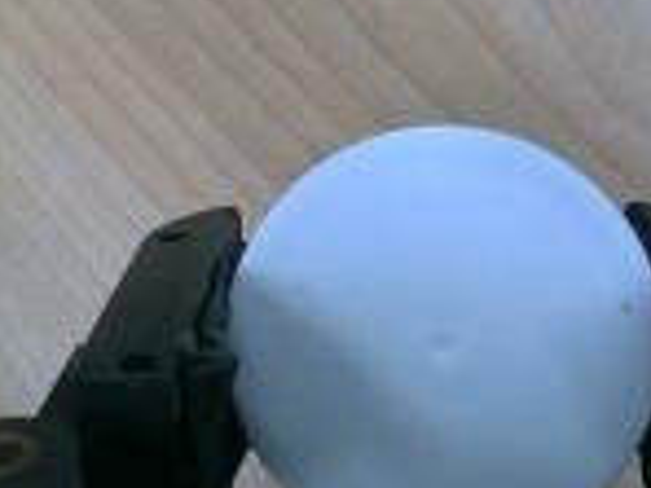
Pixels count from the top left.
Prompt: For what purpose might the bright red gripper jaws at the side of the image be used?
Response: The gripper jaws are black rather than bright red, and they may be used to grasp objects.

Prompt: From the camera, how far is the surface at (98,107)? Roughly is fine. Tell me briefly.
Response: About 16 cm.

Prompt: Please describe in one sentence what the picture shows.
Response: The picture shows a smooth, round, pale bluish-white object positioned between the dark jaws of a gripper, above a light surface with a wood-grain pattern.

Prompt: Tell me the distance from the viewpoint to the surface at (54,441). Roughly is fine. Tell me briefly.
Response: 7 cm, roughly.

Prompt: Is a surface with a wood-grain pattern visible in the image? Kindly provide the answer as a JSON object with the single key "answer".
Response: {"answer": "yes"}

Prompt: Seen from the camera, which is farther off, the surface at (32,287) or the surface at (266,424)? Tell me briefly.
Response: The surface at (32,287) is more distant.

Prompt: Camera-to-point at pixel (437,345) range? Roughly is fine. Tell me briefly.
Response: Somewhere near 9 cm.

